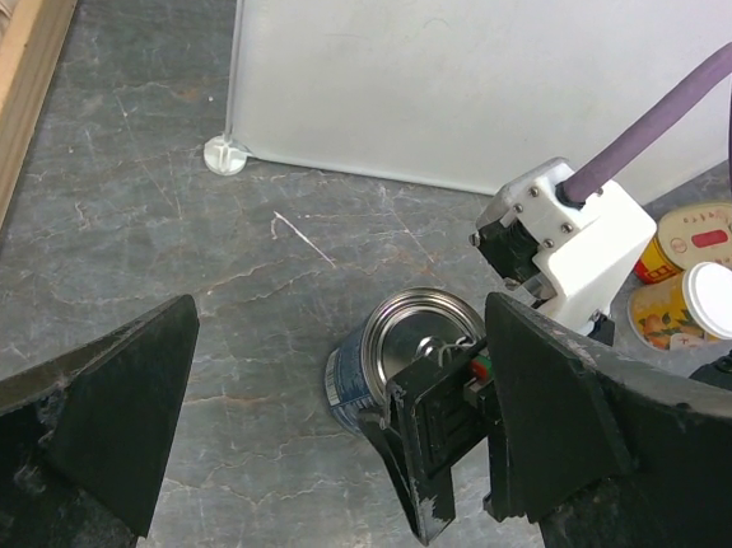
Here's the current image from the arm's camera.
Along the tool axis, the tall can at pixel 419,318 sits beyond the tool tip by 0.073 meters.
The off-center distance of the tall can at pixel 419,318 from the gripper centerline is 0.046 meters to the right.
